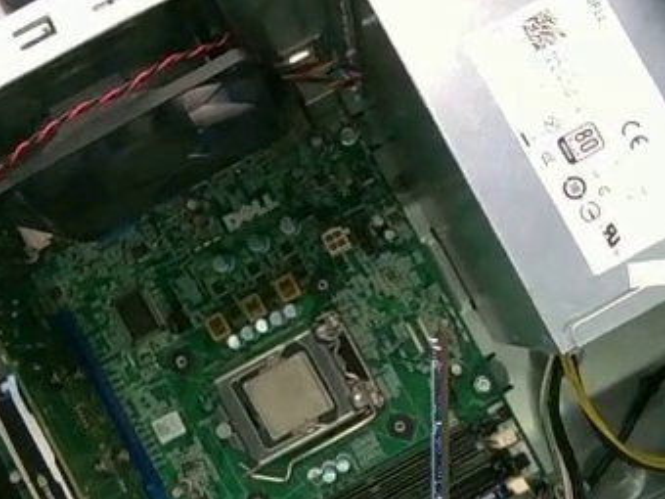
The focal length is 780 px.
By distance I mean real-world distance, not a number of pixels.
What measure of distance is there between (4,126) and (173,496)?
18.6 cm

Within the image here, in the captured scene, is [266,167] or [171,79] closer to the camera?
[171,79]

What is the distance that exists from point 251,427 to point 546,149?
0.199 meters

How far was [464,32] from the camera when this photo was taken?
22.6 cm

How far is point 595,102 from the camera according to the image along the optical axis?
0.221 m

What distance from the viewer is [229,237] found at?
1.209ft

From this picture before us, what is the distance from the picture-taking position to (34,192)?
24.8 cm

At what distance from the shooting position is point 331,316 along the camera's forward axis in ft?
1.171

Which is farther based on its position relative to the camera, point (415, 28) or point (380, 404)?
point (380, 404)

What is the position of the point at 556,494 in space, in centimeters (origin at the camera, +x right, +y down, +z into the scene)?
(10.3, 11.3, 34.4)

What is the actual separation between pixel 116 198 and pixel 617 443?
226 millimetres

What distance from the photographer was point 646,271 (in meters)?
0.215

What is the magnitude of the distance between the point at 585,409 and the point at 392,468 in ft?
0.298

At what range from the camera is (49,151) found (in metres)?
0.228

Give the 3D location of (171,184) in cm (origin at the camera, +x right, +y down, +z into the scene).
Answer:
(-6.1, -2.4, 30.7)

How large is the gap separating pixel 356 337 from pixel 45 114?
0.581ft

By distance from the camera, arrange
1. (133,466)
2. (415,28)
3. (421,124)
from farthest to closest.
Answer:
(133,466)
(421,124)
(415,28)

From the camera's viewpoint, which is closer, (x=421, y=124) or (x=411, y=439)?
(x=421, y=124)

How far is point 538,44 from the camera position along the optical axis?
0.224m

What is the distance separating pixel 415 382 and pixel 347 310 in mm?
46

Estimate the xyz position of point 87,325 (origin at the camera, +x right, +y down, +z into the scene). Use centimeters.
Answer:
(-11.4, 3.6, 36.9)

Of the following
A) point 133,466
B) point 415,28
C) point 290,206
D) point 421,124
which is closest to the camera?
point 415,28

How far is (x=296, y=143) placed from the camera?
0.371m
